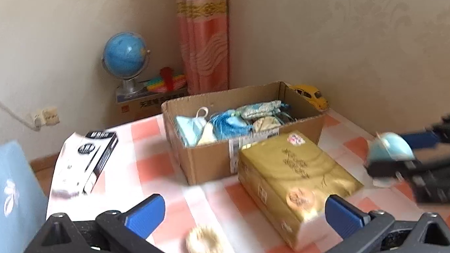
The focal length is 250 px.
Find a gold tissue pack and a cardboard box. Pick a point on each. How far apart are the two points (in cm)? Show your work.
Gold tissue pack: pixel (297, 174), depth ≈ 26.4 cm
Cardboard box: pixel (208, 157), depth ≈ 30.9 cm
Gap across the image ≈ 10.5 cm
Depth gap = 30.9 - 26.4 = 4.5 cm
Straight-line distance = √(gap across the image² + depth gap²) = √(10.5² + 4.5²) = 11.4 cm
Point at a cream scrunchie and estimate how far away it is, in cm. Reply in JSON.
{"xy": [203, 243], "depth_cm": 24.9}
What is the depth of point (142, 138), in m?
0.42
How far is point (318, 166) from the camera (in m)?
0.28
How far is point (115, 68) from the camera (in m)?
0.93
